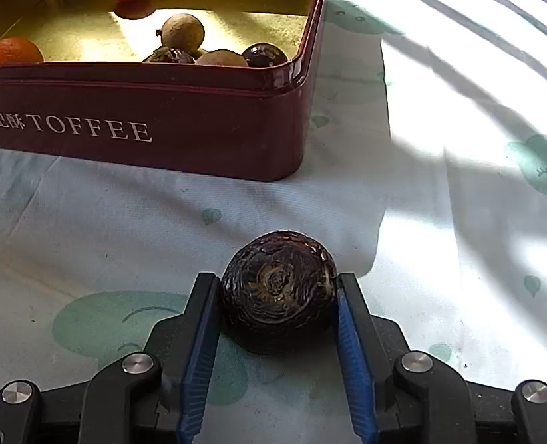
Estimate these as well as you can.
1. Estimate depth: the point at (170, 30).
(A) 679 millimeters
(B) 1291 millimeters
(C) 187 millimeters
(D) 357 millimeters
(C)
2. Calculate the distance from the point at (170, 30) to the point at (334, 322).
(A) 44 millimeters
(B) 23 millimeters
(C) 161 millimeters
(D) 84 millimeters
(C)
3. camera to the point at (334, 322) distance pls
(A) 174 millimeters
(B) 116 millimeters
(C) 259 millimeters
(B)
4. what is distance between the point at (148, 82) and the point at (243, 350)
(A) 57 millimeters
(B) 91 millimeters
(B)
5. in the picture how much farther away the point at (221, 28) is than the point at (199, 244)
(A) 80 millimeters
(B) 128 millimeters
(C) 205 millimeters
(A)
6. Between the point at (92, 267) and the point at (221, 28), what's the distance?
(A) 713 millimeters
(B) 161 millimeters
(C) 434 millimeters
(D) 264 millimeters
(B)
